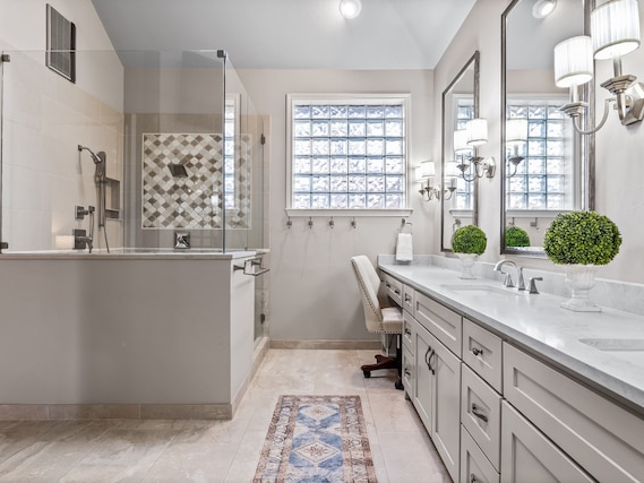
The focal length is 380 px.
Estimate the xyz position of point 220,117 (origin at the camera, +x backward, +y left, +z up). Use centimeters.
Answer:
(-261, 70, 86)

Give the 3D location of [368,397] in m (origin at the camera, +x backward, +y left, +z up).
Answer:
(-2.44, -0.30, -1.02)

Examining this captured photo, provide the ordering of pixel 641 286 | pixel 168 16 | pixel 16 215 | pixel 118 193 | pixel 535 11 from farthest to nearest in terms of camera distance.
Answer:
1. pixel 168 16
2. pixel 118 193
3. pixel 16 215
4. pixel 535 11
5. pixel 641 286

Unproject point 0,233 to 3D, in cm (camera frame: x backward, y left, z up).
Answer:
(-219, 185, 5)

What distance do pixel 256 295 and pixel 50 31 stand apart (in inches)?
95.5

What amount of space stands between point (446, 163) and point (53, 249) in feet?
9.70

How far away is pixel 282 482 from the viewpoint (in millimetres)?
1572

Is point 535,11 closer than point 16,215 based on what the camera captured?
Yes

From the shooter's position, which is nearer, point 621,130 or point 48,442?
point 621,130

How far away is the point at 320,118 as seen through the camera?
12.0ft

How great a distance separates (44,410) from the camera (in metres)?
2.14

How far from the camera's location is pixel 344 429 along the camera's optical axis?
202 cm

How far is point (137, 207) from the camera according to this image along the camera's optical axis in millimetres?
2741

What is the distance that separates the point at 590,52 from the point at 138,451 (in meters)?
2.53

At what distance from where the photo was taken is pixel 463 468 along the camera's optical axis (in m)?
1.37

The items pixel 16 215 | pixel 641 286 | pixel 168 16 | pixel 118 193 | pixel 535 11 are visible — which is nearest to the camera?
pixel 641 286

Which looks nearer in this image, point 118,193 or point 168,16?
point 118,193

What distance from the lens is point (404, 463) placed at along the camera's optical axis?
1.71 m

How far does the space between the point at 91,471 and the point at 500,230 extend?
95.0 inches

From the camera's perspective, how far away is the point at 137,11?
10.7 feet

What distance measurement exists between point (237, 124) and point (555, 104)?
208 centimetres

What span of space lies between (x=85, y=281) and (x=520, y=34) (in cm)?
280

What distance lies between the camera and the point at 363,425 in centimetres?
206
